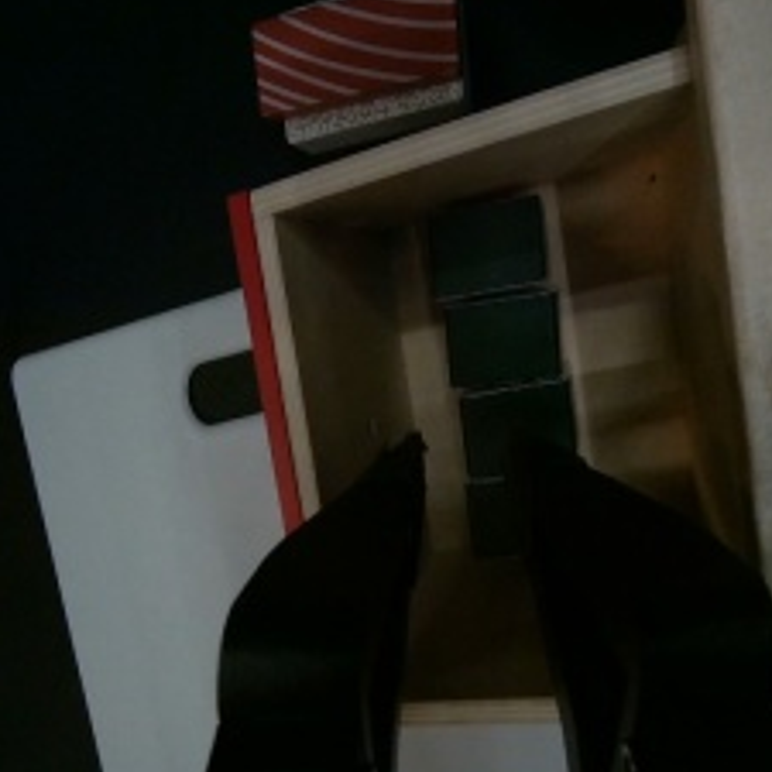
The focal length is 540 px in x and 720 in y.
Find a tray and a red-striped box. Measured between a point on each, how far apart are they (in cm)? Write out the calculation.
Tray: pixel (650, 331), depth: about 20.4 cm
Red-striped box: pixel (355, 39), depth: about 19.0 cm
Difference across the image: about 13.4 cm
Depth difference = 20.4 - 19.0 = 1.4 cm
Total distance = sqrt(difference across the image^2 + depth difference^2) = sqrt(13.4^2 + 1.4^2) = 13.5 cm
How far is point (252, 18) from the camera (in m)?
0.23
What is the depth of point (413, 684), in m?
0.15
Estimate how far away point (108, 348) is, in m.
0.26
